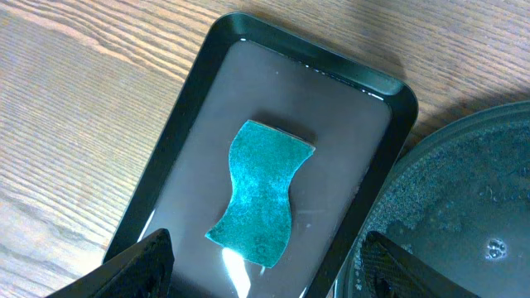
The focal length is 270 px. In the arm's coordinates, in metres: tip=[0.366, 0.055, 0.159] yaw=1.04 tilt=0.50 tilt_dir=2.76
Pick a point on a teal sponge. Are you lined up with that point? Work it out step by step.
Teal sponge: pixel (261, 194)
Going straight down, the gripper lands at: (278, 194)
Error right in the picture ~ -0.015 m
Error up in the picture ~ 0.000 m
Picture right, in the arm's axes = (cos(yaw), sin(yaw)) = (cos(1.04), sin(1.04)) = (0.506, 0.862)
Picture up, in the arm's axes = (-sin(yaw), cos(yaw)) = (-0.862, 0.506)
Move = error right * picture right + error up * picture up = -0.015 * (0.506, 0.862) + 0.000 * (-0.862, 0.506) = (-0.008, -0.013) m
Goal = tip + move = (0.366, 0.055) + (-0.008, -0.013) = (0.358, 0.042) m
Distance to move = sqrt((-0.008)**2 + (-0.013)**2) = 0.015 m
Lined up (within 0.02 m)? 0.015 < 0.02, so yes
